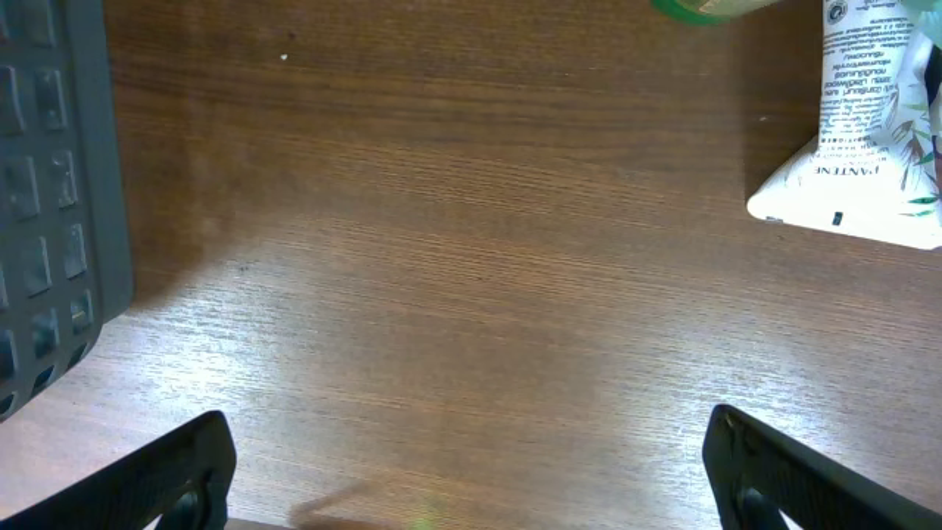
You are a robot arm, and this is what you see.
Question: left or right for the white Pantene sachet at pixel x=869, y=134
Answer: right

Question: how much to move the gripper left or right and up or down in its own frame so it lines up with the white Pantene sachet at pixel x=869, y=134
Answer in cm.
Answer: 16.1 centimetres right, then 3.6 centimetres up

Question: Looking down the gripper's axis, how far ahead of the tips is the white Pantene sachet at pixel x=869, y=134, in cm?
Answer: roughly 12.4 centimetres

